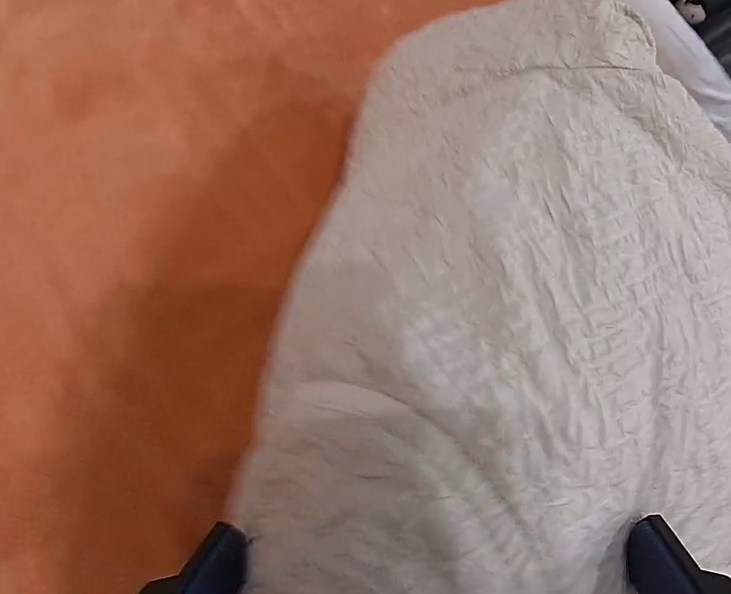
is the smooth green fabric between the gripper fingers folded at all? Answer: The fabric between the fingers is off-white and crinkled rather than smooth and green, and it does have folds in it.
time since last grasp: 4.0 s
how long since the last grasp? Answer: It's been 4.0 s since the last grasp.
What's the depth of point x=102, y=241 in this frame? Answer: 17.0 cm
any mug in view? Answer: No, no mug
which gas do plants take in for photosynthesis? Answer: Carbon dioxide
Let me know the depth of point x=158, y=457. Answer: 15.1 cm
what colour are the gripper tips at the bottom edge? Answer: They're dark navy blue and black.
